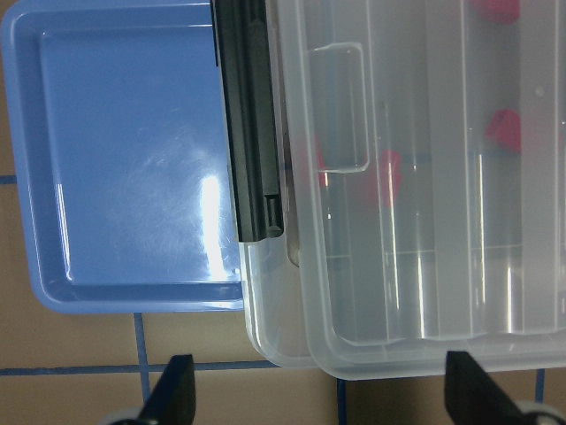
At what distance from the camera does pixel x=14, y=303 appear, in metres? ~0.507 m
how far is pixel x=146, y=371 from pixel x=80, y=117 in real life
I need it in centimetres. ~31.5 cm
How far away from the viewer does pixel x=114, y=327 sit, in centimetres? ~50.9 cm
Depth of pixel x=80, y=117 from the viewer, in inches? ~18.0 in
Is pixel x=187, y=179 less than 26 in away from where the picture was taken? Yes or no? yes
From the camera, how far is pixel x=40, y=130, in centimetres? ~45.3 cm
